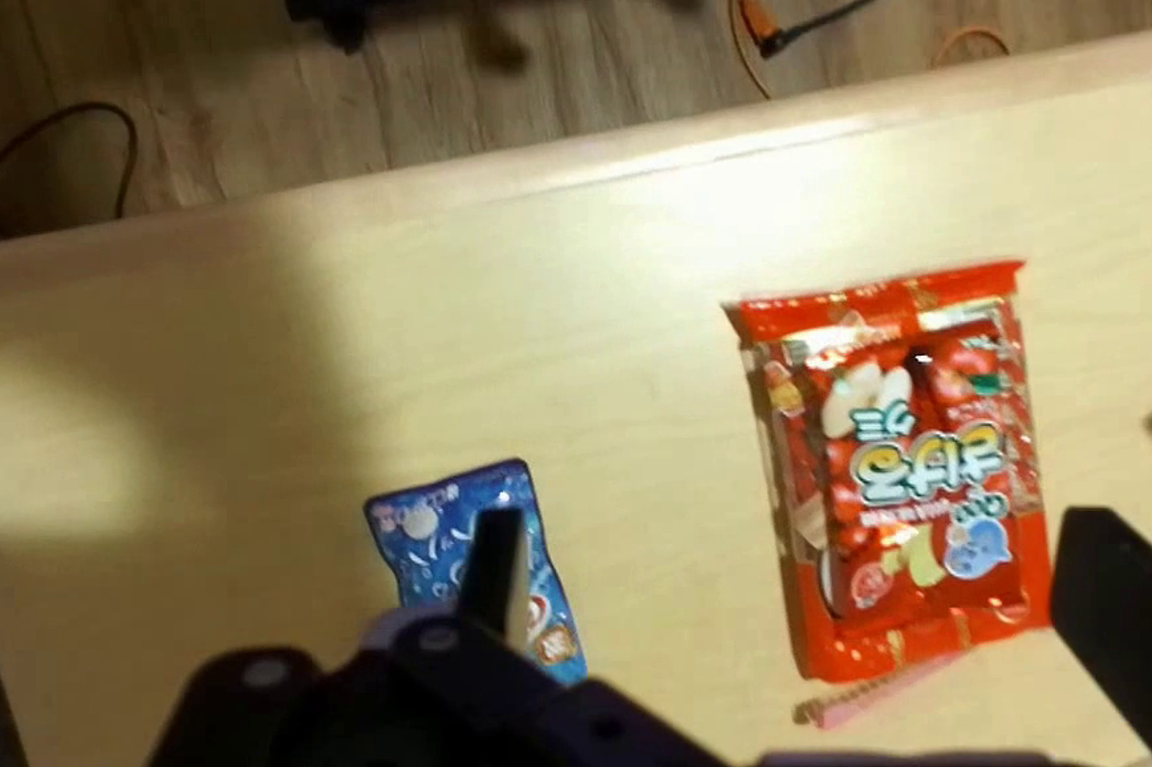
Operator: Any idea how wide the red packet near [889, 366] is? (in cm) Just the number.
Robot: 13.3
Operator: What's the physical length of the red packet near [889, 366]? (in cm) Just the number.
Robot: 19.7
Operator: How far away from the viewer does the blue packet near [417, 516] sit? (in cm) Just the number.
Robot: 48.4
